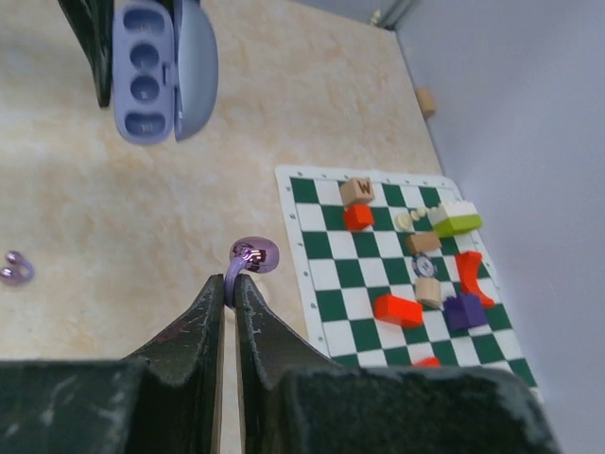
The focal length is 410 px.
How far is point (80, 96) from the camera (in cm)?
45.8
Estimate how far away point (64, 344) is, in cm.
35.3
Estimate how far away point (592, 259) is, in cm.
48.4
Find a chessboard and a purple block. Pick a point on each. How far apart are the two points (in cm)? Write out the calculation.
Chessboard: at (352, 264), depth ≈ 50.5 cm
Purple block: at (466, 316), depth ≈ 50.4 cm
Gap across the image ≈ 15.7 cm
Depth gap = 50.5 − 50.4 = 0.1 cm
Total distance = √(gap across the image² + depth gap²) = √(15.7² + 0.1²) = 15.7 cm
